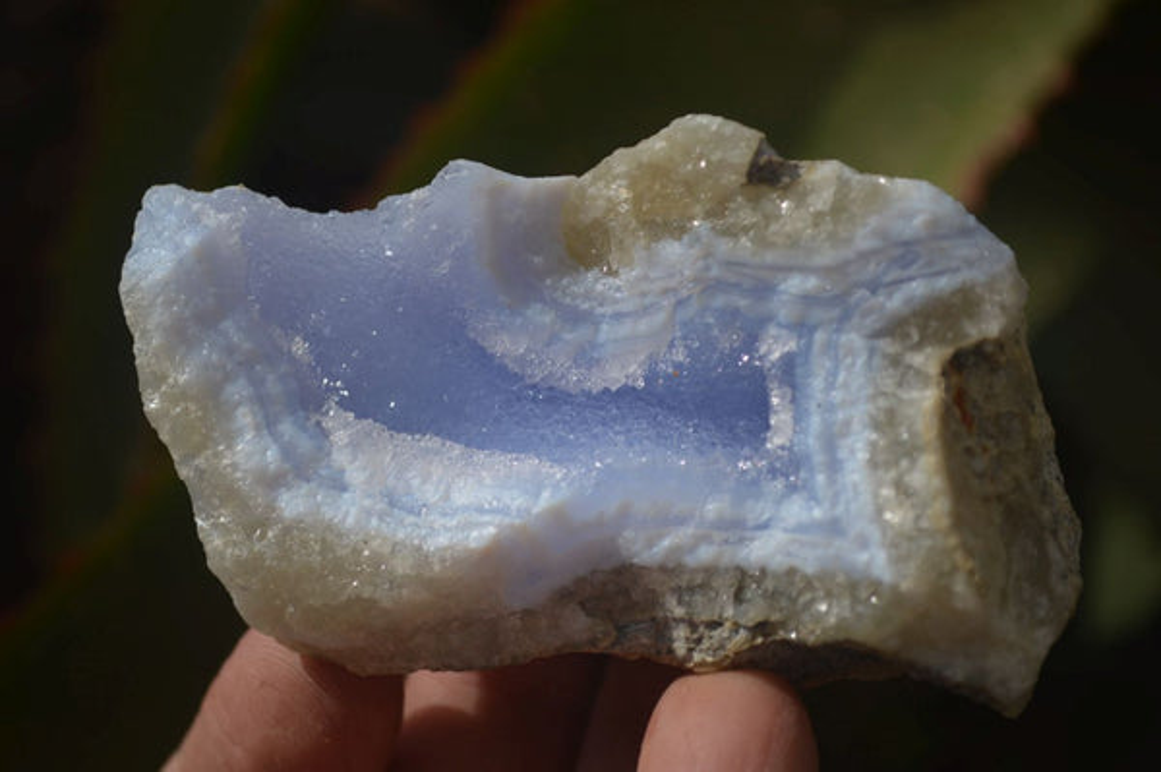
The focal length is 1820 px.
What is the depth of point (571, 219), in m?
0.180
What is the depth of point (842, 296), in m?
0.172
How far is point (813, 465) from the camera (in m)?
0.171
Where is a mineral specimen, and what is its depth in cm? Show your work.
Location: (618, 418)
Edges: (138, 364), (1051, 465)
Apparent span = sqrt((1051 - 138)^2 + (465 - 364)^2) = 919 px
Physical span ≈ 8.8 cm
Depth = focal length * physical span / apparent span = 1820 * 8.8 / 919 = 17.4 cm
